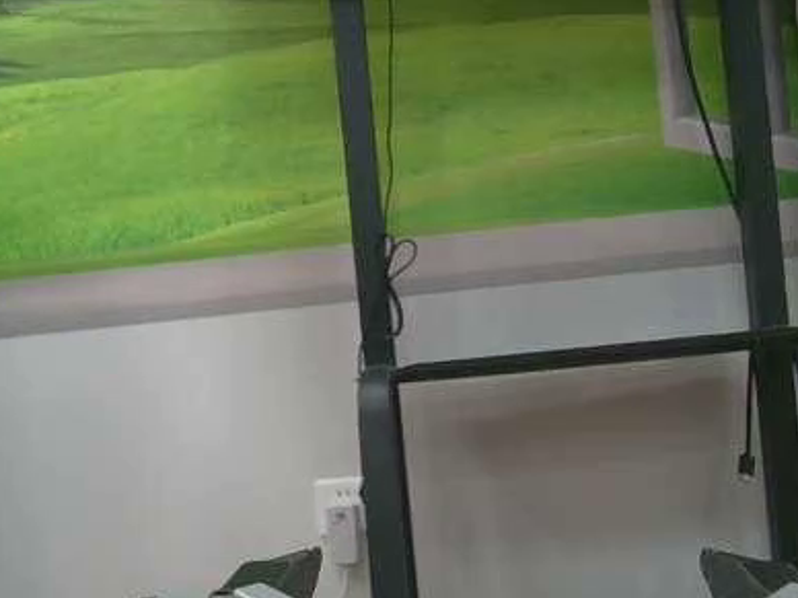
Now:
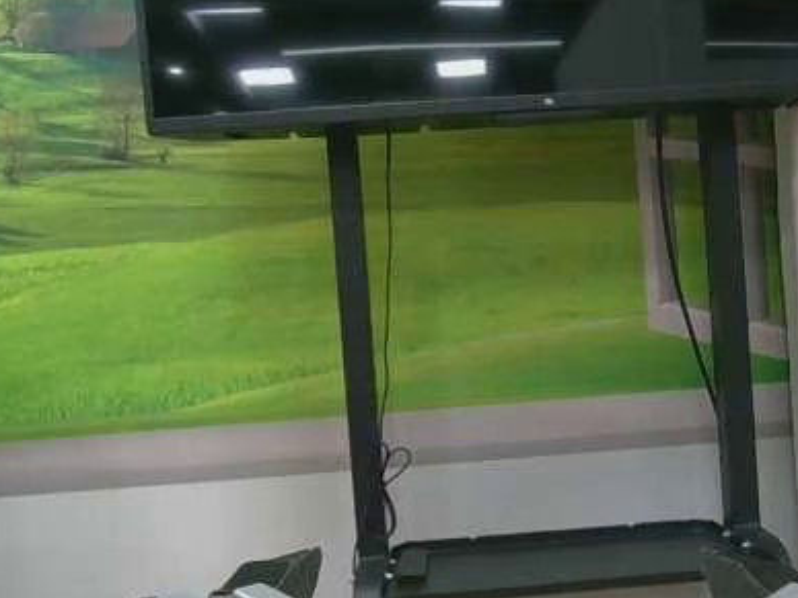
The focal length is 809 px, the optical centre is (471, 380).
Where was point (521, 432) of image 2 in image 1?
[534, 256]
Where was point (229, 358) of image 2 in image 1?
[228, 187]
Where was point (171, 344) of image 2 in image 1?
[169, 174]
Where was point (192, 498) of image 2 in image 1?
[192, 334]
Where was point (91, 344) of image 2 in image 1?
[86, 177]
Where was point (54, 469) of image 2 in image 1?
[49, 308]
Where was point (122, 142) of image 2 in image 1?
out of view
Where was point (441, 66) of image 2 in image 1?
out of view
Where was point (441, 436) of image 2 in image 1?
[450, 263]
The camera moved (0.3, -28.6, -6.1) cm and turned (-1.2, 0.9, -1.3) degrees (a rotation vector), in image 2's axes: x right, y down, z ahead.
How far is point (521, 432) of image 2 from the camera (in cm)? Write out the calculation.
Match in image 1: (534, 256)
Lens distortion: small
Corrected for the turn = (534, 256) rotated by (1.2, -0.9, 1.3) degrees = (524, 240)
Shift in y = 240 - 432 = -192 px
Pixels from centre = 240 - 380 = -140 px
Depth = (focal length * move down - pixels from centre * move ahead) / shift = (809 * (-28.6) - (-140) * (-6.1)) / (-192) = (-23137.4 - 854) / (-192) = -23991.4 / (-192) = 125.0 cm
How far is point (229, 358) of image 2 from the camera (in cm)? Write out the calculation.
Match in image 1: (228, 187)
Lens distortion: small
Corrected for the turn = (228, 187) rotated by (1.2, -0.9, 1.3) degrees = (217, 162)
Shift in y = 162 - 358 = -196 px
Pixels from centre = 162 - 380 = -218 px
Depth = (focal length * move down - pixels from centre * move ahead) / shift = (809 * (-28.6) - (-218) * (-6.1)) / (-196) = (-23137.4 - 1329.8) / (-196) = -24467.2 / (-196) = 124.8 cm
